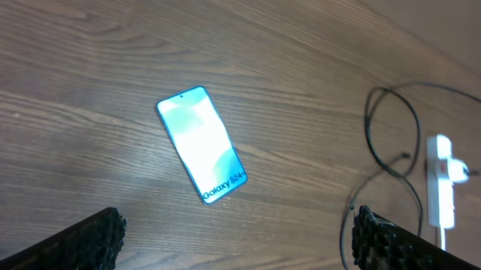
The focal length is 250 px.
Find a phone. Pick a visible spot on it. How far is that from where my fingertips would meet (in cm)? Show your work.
Where the fingertips would meet: pixel (238, 222), depth ≈ 9.5 cm
Phone: pixel (188, 112), depth ≈ 34.3 cm
Ahead = object depth - fingertip depth = 34.3 - 9.5 = 24.8 cm
Right of the fingertips ≈ -7.3 cm
Down from the fingertips ≈ -6.7 cm
Straight-line distance = sqrt(ahead^2 + right^2 + down^2) = sqrt(24.8^2 + (-7.3)^2 + (-6.7)^2) = 26.7 cm
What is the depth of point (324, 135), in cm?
45.3
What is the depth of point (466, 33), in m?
0.741
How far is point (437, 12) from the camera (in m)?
0.683
